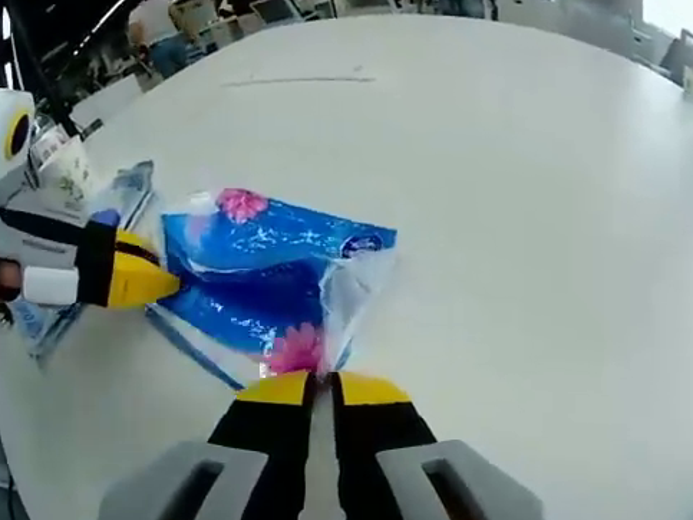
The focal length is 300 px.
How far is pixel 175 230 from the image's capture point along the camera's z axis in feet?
0.523

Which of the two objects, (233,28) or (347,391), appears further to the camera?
(233,28)

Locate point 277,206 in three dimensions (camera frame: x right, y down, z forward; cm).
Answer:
(-4.3, -3.4, 18.6)

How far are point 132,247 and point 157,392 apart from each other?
0.287 feet

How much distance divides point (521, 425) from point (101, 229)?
9.23 inches

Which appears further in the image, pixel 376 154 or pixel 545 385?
pixel 376 154

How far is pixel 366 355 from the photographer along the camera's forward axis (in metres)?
0.132

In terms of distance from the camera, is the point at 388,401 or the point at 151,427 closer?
the point at 388,401

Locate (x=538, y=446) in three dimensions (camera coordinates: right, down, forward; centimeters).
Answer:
(8.3, 7.9, 9.1)

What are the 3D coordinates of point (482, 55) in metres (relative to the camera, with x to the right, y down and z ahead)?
(0.219, -0.305, 0.353)

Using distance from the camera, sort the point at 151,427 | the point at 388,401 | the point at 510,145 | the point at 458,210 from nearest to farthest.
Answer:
1. the point at 388,401
2. the point at 151,427
3. the point at 458,210
4. the point at 510,145

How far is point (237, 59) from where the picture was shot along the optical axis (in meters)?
0.580

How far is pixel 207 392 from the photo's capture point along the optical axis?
0.128 m

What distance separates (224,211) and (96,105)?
7.385ft

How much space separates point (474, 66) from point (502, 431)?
411 mm

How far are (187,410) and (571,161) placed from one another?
1.012 ft

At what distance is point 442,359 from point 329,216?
0.102 meters

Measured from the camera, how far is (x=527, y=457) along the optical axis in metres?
0.089

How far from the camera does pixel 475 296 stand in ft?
0.459

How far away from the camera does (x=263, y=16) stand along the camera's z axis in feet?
6.784

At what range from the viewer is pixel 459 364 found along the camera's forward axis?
122mm

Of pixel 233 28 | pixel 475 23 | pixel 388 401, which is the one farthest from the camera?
pixel 233 28

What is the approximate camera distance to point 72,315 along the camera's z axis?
167 mm
